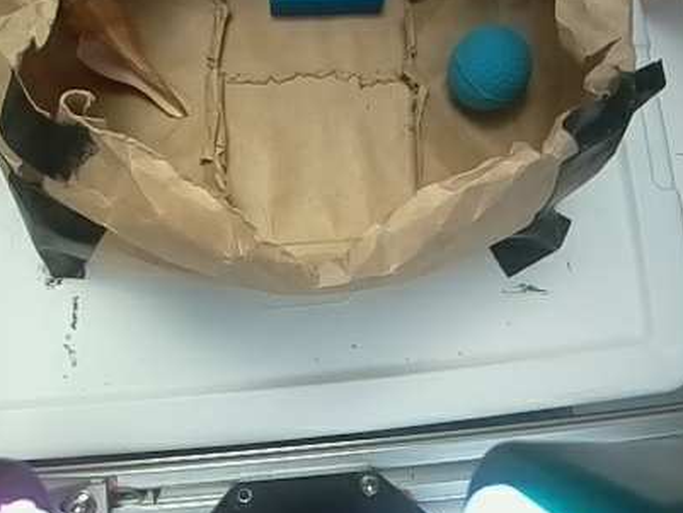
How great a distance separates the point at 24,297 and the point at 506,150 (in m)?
0.263

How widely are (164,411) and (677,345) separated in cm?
27.3

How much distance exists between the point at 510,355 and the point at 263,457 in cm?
13.7

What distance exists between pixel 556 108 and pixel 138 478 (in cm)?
28.6

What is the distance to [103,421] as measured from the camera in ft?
0.868

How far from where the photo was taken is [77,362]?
267 millimetres

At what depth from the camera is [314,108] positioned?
30.5 centimetres

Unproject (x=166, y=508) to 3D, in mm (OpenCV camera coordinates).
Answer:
(-86, 127, 264)

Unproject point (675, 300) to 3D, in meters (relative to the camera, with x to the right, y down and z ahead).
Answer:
(0.179, 0.024, 0.321)

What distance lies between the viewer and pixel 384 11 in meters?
0.318

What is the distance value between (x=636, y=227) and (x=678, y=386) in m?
0.087

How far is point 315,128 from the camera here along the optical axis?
0.994ft

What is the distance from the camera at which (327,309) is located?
292mm

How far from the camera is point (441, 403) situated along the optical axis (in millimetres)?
293

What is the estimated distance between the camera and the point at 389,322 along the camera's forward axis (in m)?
0.296

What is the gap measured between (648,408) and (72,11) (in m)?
0.362

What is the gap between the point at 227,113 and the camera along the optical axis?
29.6 centimetres

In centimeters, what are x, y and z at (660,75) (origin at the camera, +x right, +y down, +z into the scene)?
(10.2, -5.8, 19.4)
